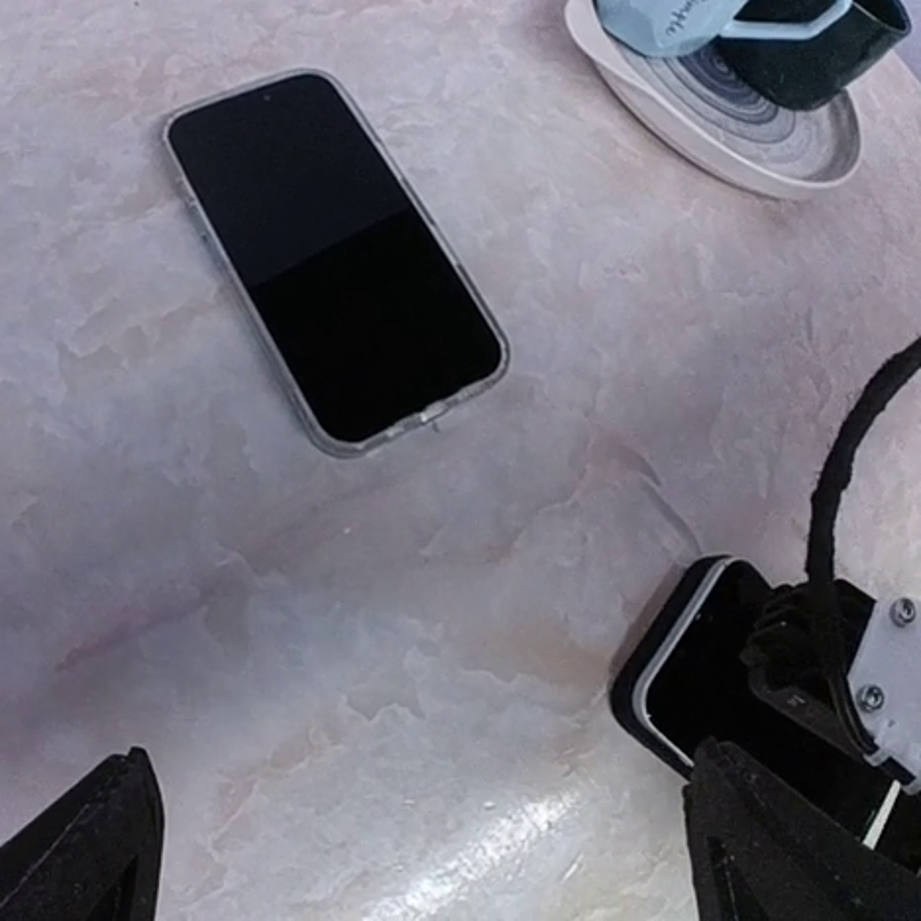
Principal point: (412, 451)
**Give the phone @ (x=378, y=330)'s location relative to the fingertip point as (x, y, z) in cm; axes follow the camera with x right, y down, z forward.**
[-1.3, -9.1, 13.6]

